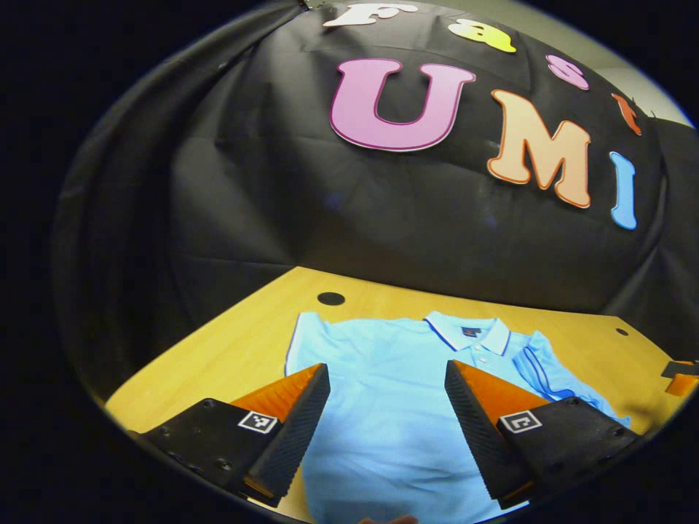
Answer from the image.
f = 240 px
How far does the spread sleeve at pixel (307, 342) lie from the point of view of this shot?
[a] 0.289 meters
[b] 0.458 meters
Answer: [a] 0.289 meters
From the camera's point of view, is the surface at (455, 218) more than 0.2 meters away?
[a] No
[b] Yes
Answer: [b] Yes
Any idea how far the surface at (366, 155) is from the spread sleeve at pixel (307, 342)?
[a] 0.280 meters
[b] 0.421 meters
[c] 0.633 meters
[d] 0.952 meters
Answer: [b] 0.421 meters
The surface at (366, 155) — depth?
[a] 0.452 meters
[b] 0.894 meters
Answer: [a] 0.452 meters
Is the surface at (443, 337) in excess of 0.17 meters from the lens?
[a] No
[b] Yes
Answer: [b] Yes
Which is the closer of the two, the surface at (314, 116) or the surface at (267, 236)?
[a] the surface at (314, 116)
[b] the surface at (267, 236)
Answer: [a] the surface at (314, 116)
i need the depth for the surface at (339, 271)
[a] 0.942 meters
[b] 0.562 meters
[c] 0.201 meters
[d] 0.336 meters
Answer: [b] 0.562 meters
